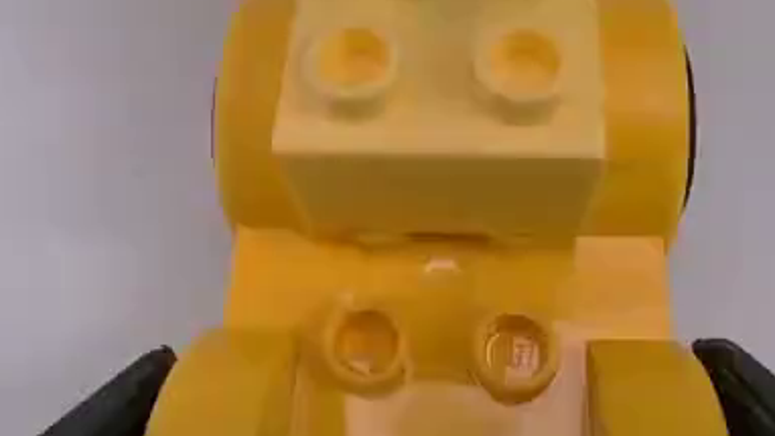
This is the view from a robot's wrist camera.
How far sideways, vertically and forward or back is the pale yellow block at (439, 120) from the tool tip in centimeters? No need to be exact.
0 left, then 4 up, then 0 forward
